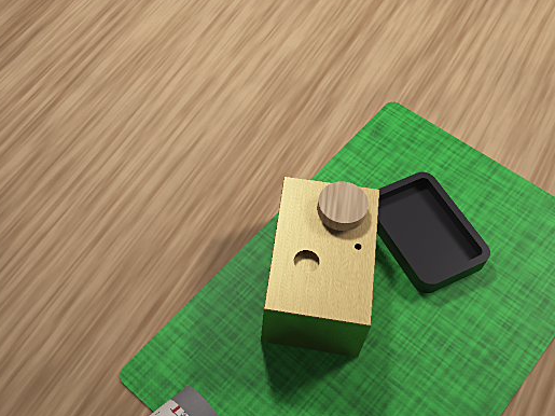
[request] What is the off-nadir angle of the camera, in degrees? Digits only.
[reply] 33
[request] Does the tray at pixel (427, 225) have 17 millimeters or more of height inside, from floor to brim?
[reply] No.
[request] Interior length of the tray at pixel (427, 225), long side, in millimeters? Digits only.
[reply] 82
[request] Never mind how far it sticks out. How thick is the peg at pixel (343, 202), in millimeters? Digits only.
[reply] 37
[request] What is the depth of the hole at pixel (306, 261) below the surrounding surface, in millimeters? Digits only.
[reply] 6
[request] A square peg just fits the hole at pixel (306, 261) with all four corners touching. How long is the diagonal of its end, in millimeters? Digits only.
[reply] 19
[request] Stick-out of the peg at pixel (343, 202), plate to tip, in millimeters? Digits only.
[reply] 11
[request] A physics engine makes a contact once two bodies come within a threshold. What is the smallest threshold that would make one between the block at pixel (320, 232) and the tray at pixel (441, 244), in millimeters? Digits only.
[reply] 5
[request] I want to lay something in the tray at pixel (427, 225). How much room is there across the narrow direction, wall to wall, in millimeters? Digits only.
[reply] 53
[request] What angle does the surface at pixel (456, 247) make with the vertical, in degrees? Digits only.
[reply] 90
